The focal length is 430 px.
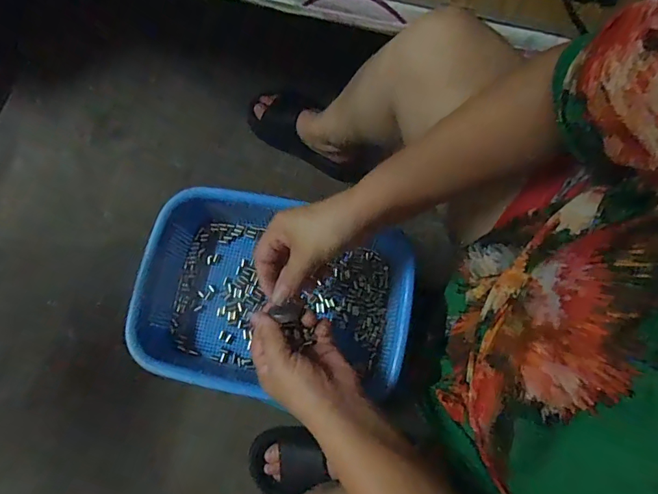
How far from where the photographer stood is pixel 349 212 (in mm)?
377

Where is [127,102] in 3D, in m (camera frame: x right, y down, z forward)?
(-0.400, -0.287, 0.853)

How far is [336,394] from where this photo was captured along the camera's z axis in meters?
0.363

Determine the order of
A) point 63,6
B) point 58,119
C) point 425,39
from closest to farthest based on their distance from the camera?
1. point 425,39
2. point 63,6
3. point 58,119

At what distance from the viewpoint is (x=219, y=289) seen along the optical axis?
52.0cm

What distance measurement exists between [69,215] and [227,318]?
58.3 centimetres

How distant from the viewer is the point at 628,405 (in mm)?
237

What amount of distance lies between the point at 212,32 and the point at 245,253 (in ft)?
1.489

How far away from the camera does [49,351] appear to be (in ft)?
2.734

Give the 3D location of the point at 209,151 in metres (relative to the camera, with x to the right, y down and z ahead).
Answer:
(-0.250, -0.201, 0.901)

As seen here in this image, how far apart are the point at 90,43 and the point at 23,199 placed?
0.344 metres

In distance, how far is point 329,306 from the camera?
0.515 m

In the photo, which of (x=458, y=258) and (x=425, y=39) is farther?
(x=458, y=258)

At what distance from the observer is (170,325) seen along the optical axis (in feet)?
1.680

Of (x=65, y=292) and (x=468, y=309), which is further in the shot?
(x=65, y=292)

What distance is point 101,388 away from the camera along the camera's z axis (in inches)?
32.85

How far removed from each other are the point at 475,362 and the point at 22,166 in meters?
0.929

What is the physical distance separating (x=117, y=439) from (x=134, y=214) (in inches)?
17.46

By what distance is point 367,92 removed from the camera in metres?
0.550

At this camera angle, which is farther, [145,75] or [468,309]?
[145,75]

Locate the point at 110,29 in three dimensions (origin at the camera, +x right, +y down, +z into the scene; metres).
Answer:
(-0.392, -0.390, 0.771)

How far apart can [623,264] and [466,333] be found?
245 millimetres

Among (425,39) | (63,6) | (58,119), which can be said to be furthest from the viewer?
(58,119)
